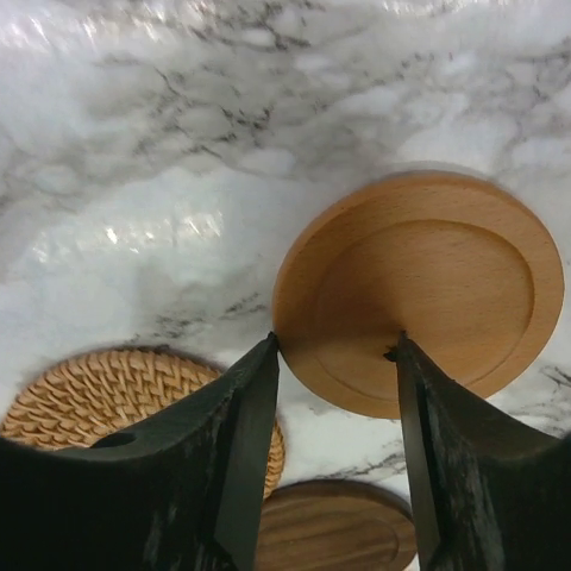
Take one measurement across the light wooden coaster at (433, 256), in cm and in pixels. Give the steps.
True span ≈ 8.8 cm
Opposite edges: (273, 324), (559, 260)
Apparent span = √((559 - 273)² + (324 - 260)²) = 293 px
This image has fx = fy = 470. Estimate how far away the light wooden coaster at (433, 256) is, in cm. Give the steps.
Depth = focal length · true span / apparent span = 470 · 8.8 / 293 = 14.1 cm
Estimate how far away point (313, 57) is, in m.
0.11
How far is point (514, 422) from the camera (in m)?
0.08
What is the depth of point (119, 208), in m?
0.12
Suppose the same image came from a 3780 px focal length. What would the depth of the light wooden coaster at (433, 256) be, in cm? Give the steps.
Depth = focal length · true span / apparent span = 3780 · 8.8 / 293 = 113.5 cm
